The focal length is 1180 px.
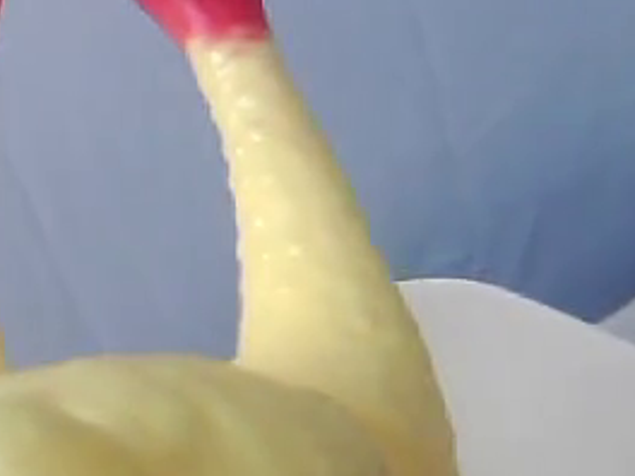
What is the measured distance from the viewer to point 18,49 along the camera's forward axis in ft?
1.851

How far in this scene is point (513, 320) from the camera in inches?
18.95

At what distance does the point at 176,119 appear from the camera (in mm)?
629

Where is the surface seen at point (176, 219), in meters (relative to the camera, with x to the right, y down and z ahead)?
(-0.078, -0.010, 0.652)

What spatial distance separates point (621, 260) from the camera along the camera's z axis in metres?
0.856

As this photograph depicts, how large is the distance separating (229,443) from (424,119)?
2.055 feet

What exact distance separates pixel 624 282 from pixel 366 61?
0.290 meters

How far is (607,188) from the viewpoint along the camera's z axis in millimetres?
825

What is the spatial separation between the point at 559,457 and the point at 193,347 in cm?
26.2

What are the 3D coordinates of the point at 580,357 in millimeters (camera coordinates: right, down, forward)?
(97, 45, 457)

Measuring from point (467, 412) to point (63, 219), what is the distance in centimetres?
23.6

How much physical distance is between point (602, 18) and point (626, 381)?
37.6 cm

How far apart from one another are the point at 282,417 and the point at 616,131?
2.385 ft

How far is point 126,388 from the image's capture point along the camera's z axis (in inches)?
4.26

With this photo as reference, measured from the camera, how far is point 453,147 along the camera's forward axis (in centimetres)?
74.3

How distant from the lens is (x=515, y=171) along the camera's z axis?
2.548 feet

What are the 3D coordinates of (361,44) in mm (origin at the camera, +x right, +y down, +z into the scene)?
(24, -107, 677)

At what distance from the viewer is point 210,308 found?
687 millimetres
